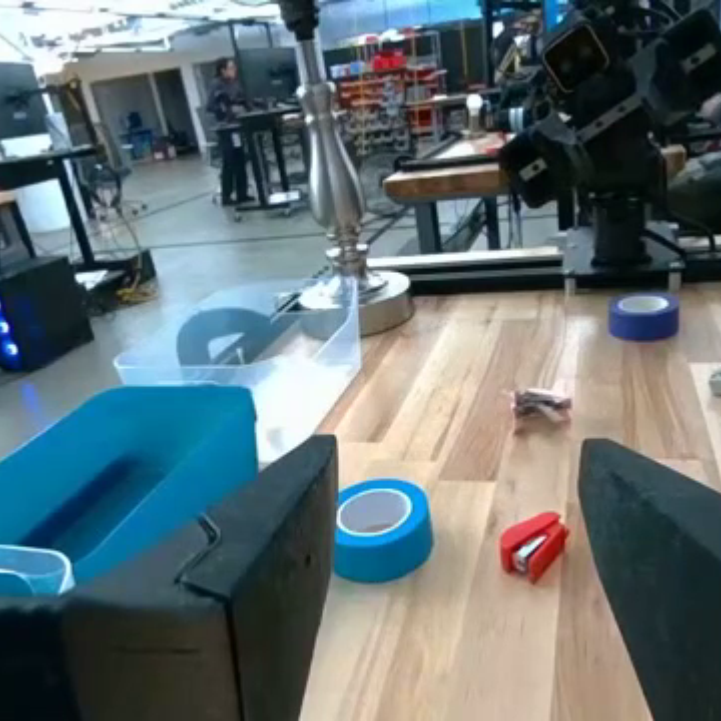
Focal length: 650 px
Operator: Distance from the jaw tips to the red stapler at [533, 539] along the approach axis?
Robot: 20.1 centimetres
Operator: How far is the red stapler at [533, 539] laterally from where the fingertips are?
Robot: 5.9 centimetres right
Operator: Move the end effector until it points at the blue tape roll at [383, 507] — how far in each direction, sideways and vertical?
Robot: 2.3 centimetres left and 15.1 centimetres down
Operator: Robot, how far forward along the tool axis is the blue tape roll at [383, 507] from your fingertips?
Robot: 23.2 centimetres
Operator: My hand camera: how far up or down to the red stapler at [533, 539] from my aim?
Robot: 15.1 centimetres down
